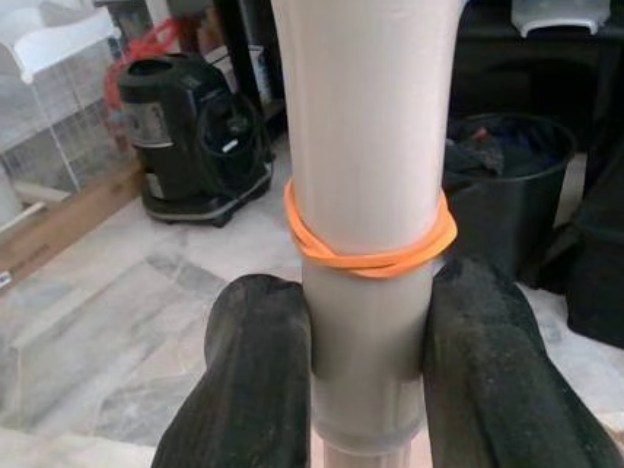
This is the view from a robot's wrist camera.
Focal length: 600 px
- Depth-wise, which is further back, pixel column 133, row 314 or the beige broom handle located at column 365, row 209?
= pixel column 133, row 314
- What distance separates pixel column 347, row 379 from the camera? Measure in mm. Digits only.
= 95
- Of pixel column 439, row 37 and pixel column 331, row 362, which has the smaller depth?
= pixel column 439, row 37
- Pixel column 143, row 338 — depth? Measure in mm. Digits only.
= 1239
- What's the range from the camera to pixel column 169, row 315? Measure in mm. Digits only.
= 1287
